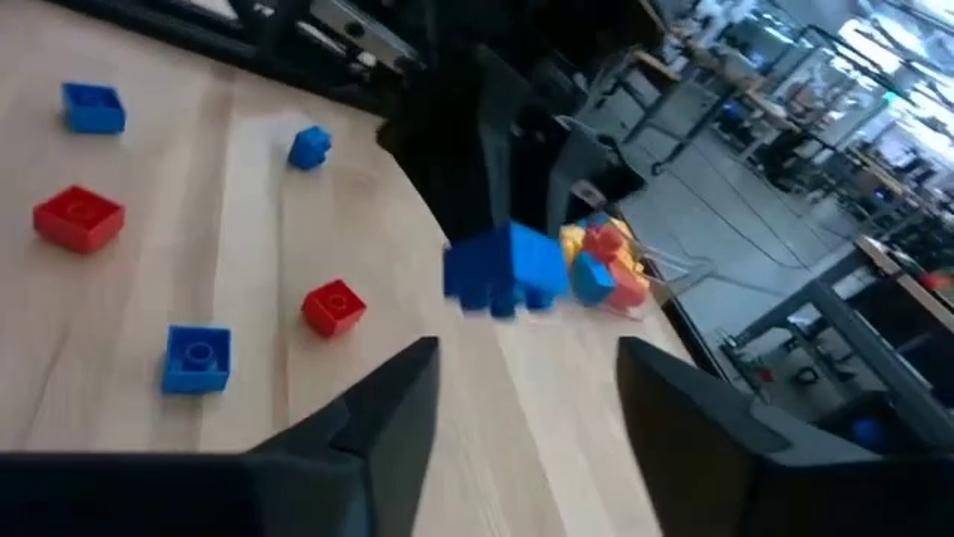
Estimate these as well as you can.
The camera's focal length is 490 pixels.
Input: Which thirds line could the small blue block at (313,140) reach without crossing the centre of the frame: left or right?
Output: Left
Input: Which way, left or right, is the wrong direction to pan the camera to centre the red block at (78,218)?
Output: Right
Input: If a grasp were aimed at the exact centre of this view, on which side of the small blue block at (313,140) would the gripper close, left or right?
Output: Right
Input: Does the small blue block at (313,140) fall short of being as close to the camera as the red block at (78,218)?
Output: Yes
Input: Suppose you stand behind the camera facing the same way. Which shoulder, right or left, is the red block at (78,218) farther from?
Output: Right
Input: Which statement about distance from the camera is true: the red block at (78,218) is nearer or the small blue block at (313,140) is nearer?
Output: The red block is nearer
